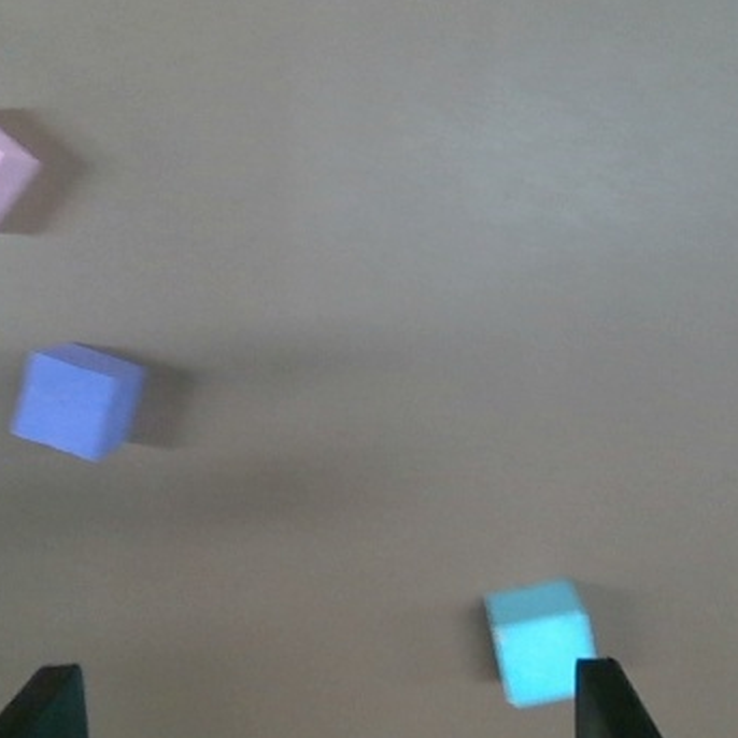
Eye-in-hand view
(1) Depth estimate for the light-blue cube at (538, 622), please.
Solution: Roughly 0.573 m.
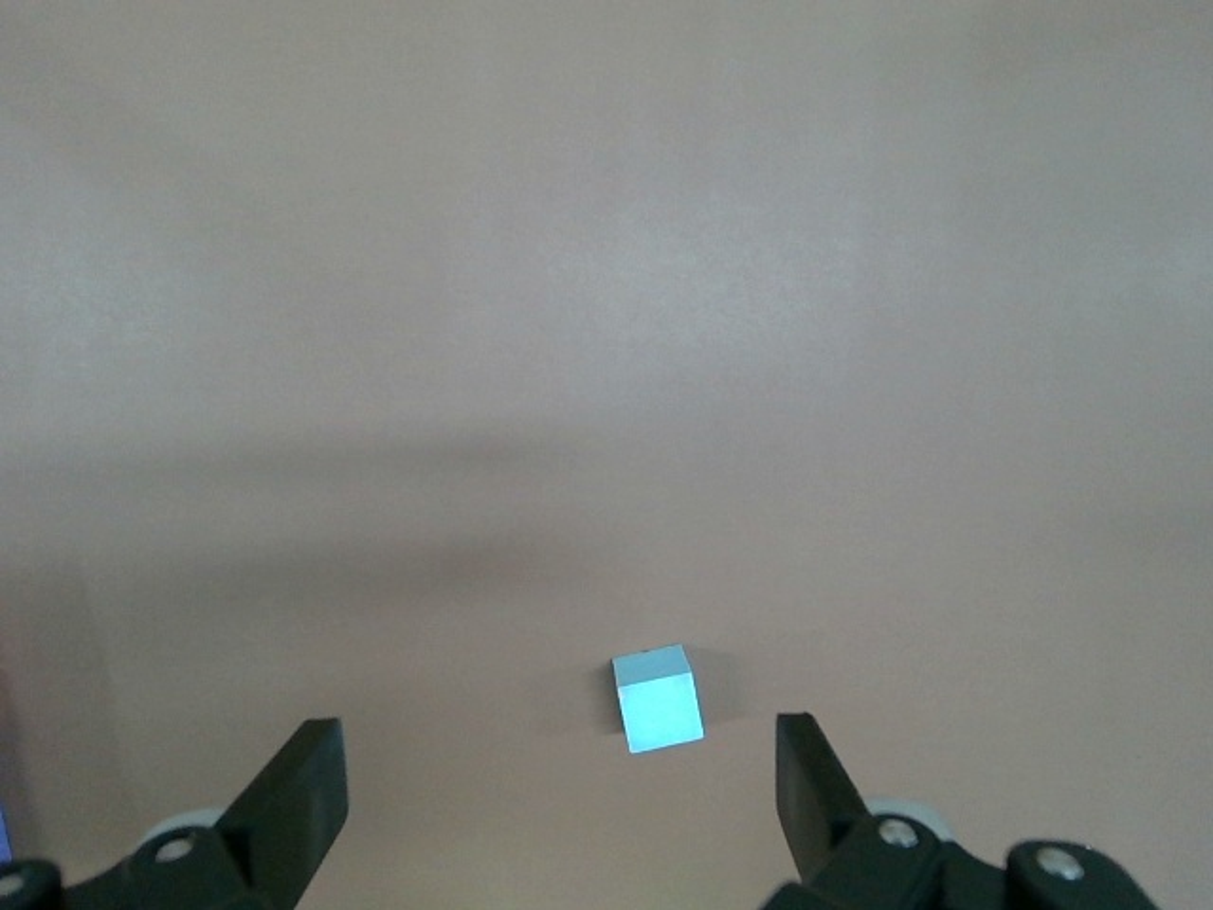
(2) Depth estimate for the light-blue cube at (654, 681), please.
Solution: Roughly 0.592 m.
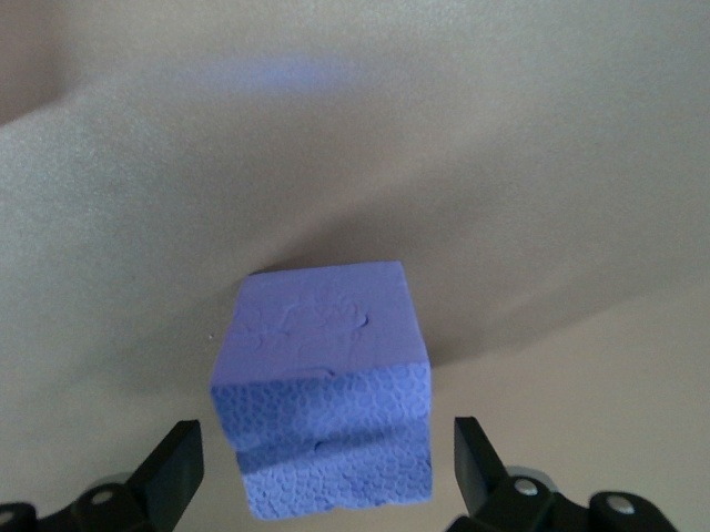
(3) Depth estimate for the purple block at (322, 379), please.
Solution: Roughly 0.111 m.
